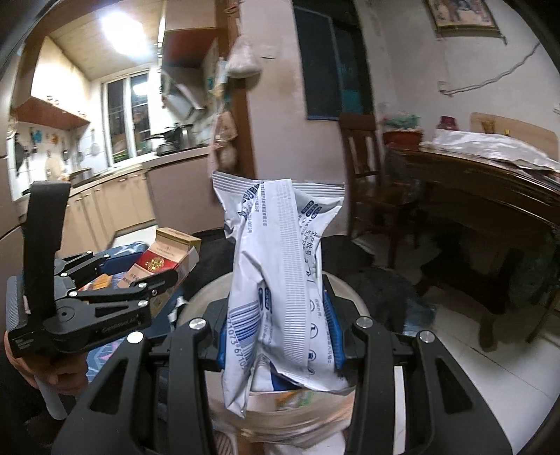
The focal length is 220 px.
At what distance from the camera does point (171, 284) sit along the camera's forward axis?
17.8 cm

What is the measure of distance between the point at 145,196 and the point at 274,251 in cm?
282.7

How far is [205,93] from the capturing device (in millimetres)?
1513

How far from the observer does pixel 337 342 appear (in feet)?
0.236

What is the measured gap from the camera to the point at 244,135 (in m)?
0.972

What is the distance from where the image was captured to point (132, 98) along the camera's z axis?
209.8 centimetres

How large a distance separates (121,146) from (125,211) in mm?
1052

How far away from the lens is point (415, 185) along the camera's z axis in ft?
4.261

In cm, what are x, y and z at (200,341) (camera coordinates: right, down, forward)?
(-3.2, 4.3, 7.1)

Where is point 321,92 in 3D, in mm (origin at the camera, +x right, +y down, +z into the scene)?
(251, -886, 1151)

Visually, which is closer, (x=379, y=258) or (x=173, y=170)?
(x=173, y=170)

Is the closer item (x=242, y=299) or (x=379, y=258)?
(x=242, y=299)

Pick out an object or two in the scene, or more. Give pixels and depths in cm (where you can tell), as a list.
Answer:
- white wrapper (277, 266): 9.5 cm
- cigarette pack (158, 259): 19.7 cm
- blue bench (119, 252)
- bin (210, 291): 30.0 cm

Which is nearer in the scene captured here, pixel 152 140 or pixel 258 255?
pixel 258 255

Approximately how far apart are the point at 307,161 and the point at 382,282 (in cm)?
79.1

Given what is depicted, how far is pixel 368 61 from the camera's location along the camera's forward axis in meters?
1.318

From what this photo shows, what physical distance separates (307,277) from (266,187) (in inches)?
2.11

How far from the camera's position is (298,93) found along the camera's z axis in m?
1.033
